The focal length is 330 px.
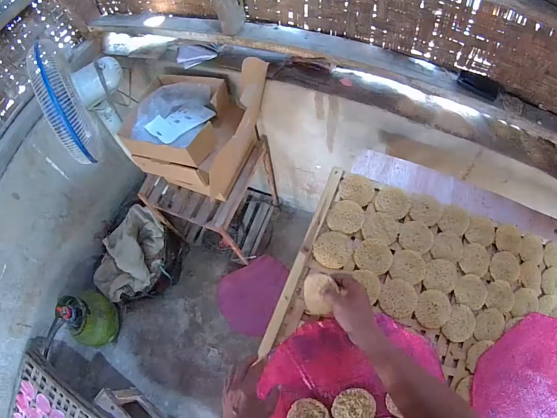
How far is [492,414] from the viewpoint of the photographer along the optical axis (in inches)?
18.23

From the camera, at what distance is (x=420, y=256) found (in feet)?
2.150

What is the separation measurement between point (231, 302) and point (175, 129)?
735 millimetres

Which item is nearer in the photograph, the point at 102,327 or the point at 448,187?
the point at 448,187

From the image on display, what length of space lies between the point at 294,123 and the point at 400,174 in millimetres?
392

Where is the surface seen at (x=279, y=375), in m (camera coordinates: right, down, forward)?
(-0.003, 0.310, 0.566)

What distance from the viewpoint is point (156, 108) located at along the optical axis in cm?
94.0

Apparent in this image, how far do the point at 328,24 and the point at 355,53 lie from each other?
119 mm

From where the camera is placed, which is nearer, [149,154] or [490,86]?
[490,86]

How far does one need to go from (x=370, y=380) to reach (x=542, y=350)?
396mm

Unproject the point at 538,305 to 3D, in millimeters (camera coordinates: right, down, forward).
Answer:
(573, 222, 552)

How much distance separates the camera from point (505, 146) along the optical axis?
72.0 centimetres

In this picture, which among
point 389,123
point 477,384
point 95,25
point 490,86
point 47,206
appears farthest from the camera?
point 47,206

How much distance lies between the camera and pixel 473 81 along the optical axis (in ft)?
2.208

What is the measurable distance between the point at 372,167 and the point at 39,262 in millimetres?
1280

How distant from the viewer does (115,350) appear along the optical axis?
1252 millimetres

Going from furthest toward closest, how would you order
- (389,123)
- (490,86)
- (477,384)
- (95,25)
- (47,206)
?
1. (47,206)
2. (95,25)
3. (389,123)
4. (490,86)
5. (477,384)

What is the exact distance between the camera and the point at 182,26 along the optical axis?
0.862 m

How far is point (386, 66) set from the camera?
28.39 inches

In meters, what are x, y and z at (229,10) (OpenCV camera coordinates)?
(-0.134, -0.506, 0.741)

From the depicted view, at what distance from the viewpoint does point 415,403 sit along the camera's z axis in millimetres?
366

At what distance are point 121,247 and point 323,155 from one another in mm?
926

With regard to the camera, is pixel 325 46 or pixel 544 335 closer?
pixel 544 335
